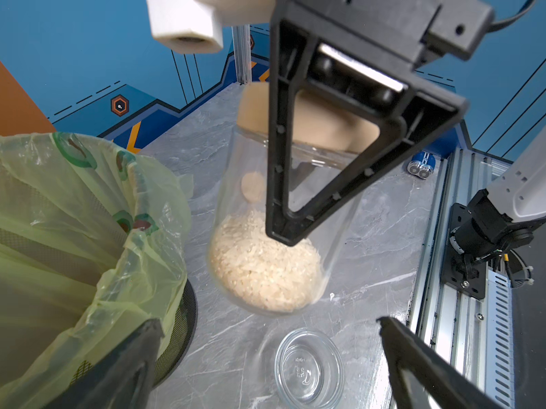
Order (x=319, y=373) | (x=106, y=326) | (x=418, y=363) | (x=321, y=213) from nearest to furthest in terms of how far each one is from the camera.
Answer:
(x=418, y=363), (x=321, y=213), (x=106, y=326), (x=319, y=373)

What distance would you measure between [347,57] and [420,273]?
479 millimetres

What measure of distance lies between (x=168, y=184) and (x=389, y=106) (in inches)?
8.05

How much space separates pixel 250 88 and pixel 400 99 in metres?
0.072

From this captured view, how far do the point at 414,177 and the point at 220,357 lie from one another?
56.7 cm

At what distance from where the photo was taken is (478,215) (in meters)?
0.397

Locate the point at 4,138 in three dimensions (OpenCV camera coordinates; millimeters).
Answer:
(-261, -60, 221)

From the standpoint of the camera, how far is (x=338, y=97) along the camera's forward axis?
7.9cm

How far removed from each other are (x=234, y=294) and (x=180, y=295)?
8.7cm

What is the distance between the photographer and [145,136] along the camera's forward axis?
0.634 m

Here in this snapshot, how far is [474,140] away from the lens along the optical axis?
0.619 metres

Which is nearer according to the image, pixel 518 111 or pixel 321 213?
pixel 321 213

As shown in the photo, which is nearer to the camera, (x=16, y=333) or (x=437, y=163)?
(x=16, y=333)

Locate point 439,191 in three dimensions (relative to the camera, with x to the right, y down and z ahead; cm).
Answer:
(40.3, -3.1, 55.5)

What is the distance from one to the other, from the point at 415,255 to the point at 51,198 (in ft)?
1.906

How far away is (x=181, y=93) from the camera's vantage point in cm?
68.2

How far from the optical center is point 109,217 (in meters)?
0.304

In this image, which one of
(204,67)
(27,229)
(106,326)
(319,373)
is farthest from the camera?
(204,67)

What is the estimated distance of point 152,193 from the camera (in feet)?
0.648

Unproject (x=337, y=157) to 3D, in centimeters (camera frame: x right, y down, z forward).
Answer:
(2.8, -2.0, 10.1)

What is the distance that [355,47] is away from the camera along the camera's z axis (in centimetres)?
6.9

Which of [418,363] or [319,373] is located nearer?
[418,363]

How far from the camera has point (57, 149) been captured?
23.1 centimetres
